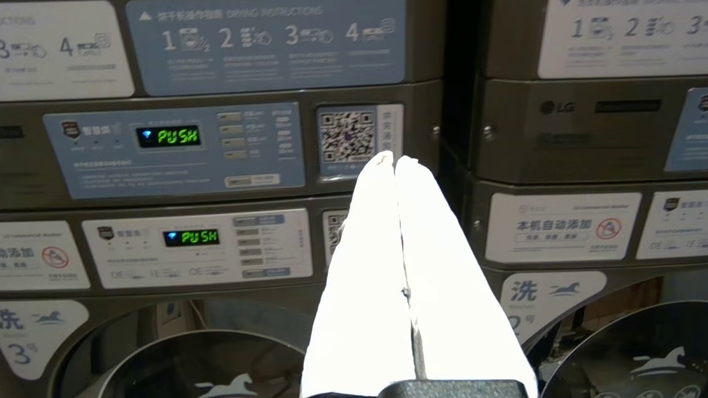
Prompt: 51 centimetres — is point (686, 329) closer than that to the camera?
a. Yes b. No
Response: b

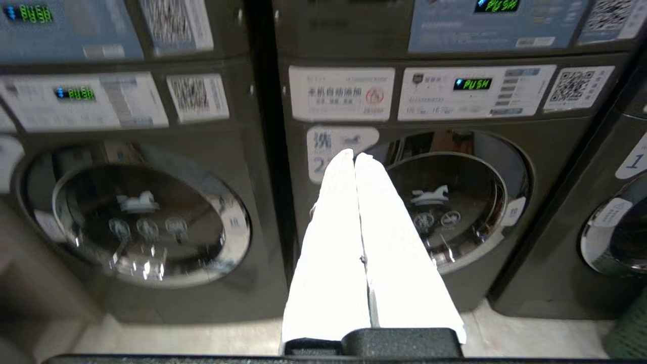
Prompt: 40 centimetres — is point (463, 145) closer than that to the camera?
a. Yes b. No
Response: b

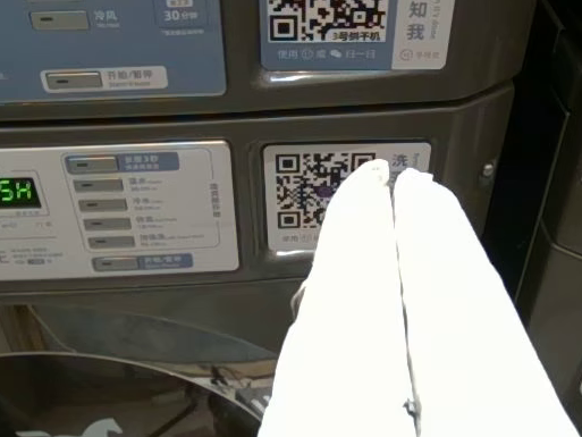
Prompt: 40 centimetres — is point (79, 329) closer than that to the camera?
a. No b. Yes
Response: a

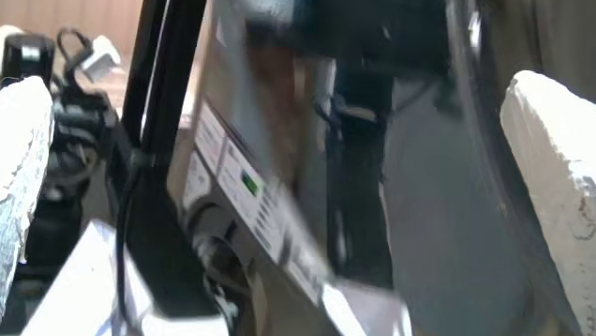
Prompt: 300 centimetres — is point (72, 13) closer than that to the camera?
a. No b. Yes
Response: b

